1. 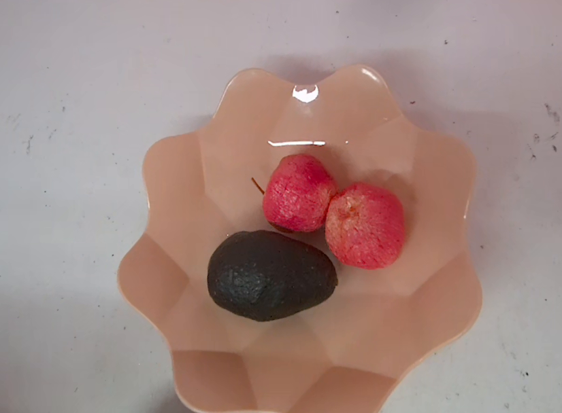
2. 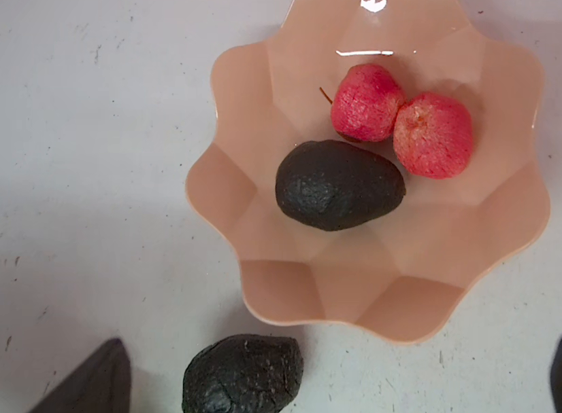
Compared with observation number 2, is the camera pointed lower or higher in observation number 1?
higher
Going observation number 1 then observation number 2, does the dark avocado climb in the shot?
yes
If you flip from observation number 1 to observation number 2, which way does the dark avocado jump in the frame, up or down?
up
